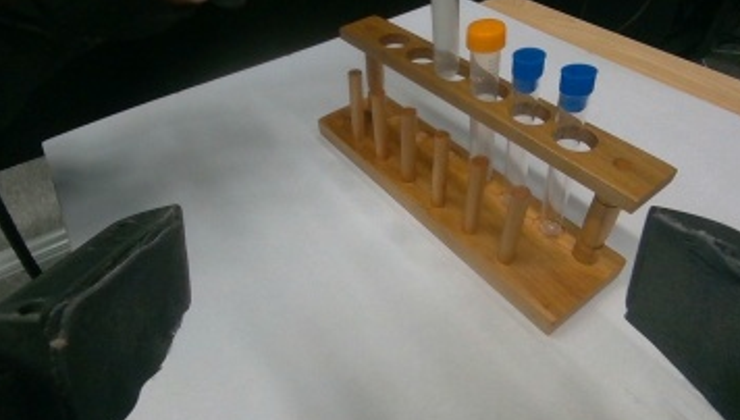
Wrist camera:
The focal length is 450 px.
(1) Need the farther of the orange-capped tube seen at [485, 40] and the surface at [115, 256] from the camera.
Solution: Farther: the orange-capped tube seen at [485, 40]
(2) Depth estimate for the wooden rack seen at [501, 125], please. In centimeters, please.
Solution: 25 cm from the camera.
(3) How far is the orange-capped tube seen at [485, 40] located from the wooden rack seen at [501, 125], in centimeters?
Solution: Best guess: 5 cm.
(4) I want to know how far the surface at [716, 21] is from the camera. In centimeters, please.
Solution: Maybe 129 cm.
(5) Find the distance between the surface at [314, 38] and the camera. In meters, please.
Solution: I'd say 1.21 m.
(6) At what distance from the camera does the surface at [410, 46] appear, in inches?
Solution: The depth is 12 in.
